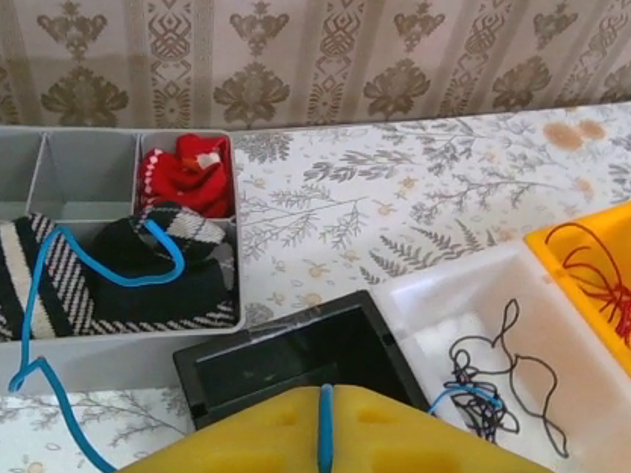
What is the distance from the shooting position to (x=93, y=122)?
19.95 inches

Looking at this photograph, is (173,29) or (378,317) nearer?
(378,317)

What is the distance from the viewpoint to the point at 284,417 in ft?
0.274

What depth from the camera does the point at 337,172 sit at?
20.42 inches

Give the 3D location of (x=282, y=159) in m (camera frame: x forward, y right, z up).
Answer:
(0.517, -0.029, 0.068)

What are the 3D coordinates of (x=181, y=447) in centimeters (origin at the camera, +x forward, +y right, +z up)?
(7.5, -1.7, -2.6)

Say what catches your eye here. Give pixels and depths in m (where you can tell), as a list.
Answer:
- thin blue cable [32,293]
- white bin [461,275]: 0.384 m
- black bin [279,369]: 0.375 m

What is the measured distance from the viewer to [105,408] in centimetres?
36.9

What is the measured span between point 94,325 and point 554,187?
42.4cm

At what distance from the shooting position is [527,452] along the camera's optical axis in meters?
0.394

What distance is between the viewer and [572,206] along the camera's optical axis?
54.1 cm

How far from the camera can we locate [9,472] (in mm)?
340

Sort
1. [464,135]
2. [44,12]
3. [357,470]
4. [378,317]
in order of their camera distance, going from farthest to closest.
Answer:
1. [464,135]
2. [44,12]
3. [378,317]
4. [357,470]

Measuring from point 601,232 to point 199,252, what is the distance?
289mm

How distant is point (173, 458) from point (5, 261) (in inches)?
11.59

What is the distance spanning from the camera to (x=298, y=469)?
2.74 inches

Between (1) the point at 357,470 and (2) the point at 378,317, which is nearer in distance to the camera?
(1) the point at 357,470

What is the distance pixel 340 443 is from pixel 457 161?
504mm
